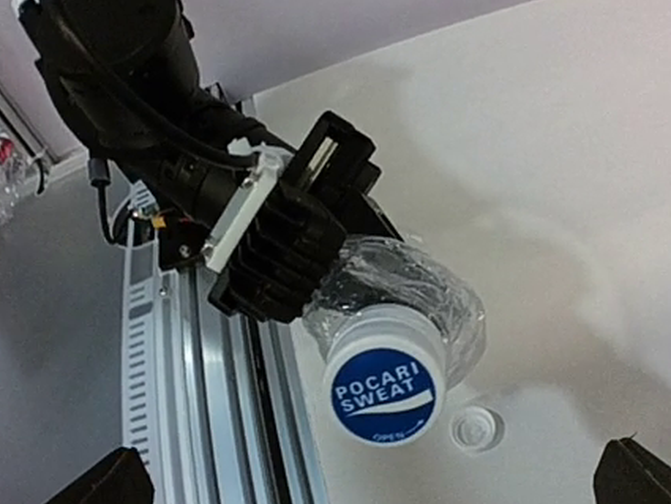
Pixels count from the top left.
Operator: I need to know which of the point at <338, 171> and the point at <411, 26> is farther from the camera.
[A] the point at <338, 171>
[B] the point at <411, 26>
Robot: B
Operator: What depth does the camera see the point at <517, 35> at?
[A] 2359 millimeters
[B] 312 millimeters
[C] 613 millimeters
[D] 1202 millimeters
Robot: C
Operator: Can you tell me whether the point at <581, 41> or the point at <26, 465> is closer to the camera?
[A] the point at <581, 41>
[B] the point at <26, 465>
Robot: B
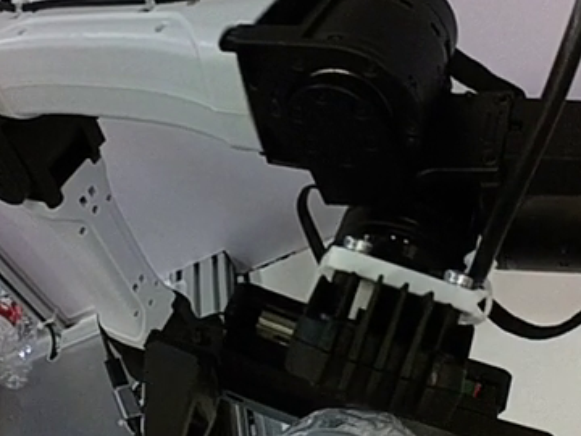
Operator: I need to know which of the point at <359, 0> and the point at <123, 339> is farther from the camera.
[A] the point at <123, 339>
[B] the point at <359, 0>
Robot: A
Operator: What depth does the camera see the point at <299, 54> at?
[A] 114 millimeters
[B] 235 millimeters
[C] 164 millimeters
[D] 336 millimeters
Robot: C
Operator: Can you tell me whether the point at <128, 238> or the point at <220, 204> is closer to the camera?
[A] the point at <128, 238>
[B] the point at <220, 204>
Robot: A
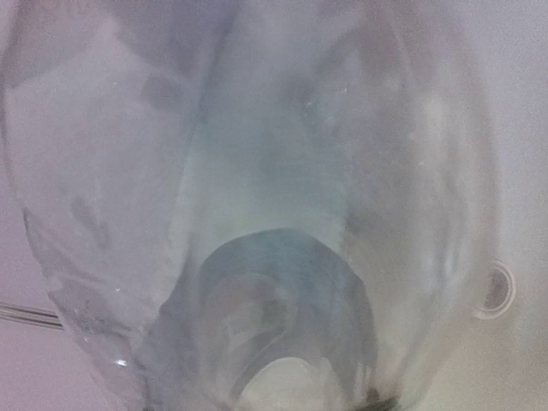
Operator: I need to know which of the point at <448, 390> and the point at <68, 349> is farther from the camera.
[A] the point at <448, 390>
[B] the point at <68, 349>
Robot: B
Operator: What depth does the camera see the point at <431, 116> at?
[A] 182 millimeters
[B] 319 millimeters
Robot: A
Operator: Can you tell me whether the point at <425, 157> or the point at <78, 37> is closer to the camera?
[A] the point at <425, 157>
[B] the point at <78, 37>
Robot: A
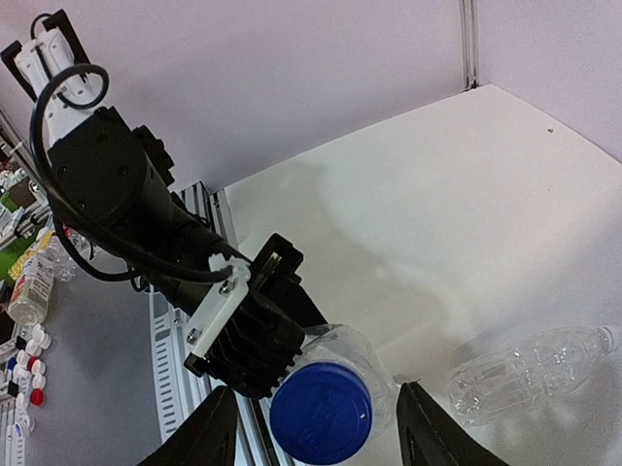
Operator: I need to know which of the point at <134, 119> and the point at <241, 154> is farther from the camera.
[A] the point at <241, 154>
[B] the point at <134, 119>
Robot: A
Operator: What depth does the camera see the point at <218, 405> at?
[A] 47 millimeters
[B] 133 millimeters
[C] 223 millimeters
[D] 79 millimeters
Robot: D
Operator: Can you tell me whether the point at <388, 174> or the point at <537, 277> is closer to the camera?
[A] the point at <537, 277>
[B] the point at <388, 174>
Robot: A
